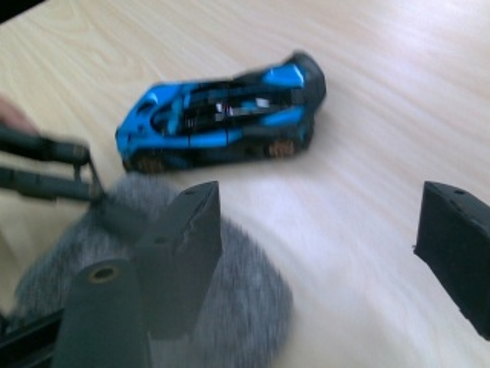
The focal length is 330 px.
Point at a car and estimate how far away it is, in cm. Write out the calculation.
Location: (204, 123)
Edges: (116, 145), (325, 96)
Span in the image = sqrt((325 - 116)**2 + (145 - 96)**2) = 215 px
Actual span ~ 14.7 cm
Distance from the camera = focal length * actual span / span in the image = 330 * 14.7 / 215 = 22.6 cm
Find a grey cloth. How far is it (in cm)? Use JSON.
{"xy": [238, 338], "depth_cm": 15.7}
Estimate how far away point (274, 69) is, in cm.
23.0
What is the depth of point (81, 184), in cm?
16.7
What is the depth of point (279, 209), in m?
0.204
